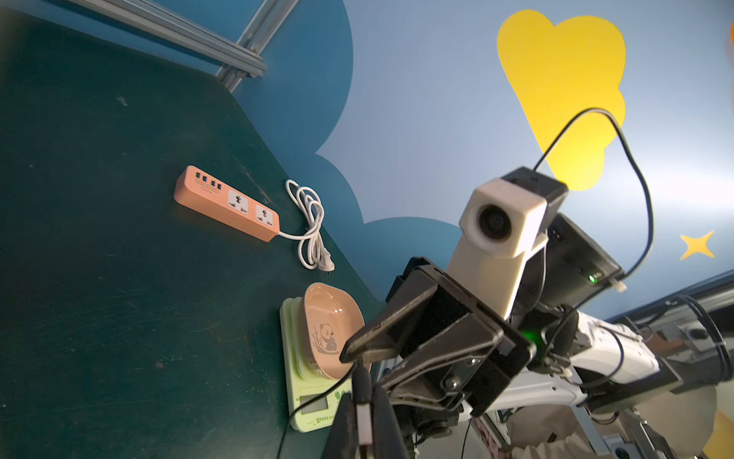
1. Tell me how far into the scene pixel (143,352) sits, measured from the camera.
25.0cm
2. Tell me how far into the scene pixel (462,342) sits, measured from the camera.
15.5cm
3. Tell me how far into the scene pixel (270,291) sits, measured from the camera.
41.2cm
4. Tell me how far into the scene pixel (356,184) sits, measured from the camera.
63.7cm
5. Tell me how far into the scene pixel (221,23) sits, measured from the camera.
50.7cm
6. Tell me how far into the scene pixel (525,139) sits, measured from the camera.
51.5cm
